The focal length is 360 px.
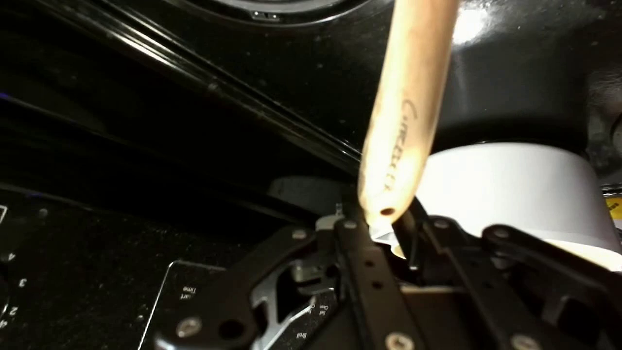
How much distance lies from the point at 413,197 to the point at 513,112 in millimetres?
271

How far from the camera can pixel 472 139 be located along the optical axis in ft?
1.368

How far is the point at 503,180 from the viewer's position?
14.15 inches

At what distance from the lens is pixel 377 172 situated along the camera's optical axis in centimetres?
14.3

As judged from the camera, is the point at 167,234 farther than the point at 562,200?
No

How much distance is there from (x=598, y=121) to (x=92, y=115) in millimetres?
463

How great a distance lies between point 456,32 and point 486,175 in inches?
6.53

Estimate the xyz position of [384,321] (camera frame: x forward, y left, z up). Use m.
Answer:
(0.074, -0.015, -0.030)

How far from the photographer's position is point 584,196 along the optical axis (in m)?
0.353

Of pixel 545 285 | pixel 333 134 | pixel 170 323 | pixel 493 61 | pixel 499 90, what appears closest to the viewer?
pixel 170 323

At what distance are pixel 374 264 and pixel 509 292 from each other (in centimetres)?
3.3

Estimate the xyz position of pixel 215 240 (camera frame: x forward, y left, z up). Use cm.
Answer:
(31.6, 8.6, -5.8)

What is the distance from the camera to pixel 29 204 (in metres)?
0.230

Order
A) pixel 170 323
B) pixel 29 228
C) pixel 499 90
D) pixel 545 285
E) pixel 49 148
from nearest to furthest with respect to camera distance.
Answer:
pixel 170 323 < pixel 545 285 < pixel 29 228 < pixel 49 148 < pixel 499 90

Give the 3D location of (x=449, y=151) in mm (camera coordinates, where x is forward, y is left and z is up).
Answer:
(406, -155, 27)

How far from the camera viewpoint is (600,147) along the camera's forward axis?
40.1 cm

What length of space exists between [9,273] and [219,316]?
0.726 ft

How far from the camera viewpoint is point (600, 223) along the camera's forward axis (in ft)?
1.123

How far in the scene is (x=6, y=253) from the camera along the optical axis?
0.732ft

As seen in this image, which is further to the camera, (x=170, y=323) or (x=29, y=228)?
(x=29, y=228)

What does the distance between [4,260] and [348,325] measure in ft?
0.803

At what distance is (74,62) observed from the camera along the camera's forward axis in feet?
0.903
